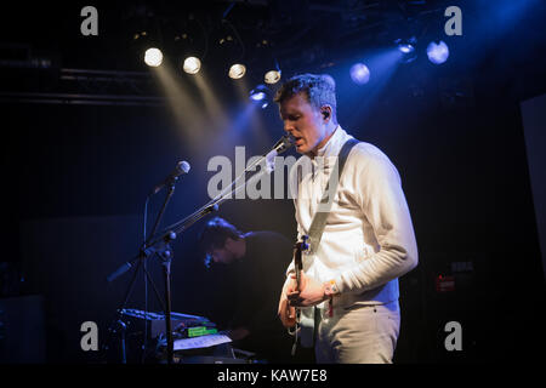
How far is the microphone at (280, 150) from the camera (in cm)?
221.9
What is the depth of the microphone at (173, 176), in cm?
257.8
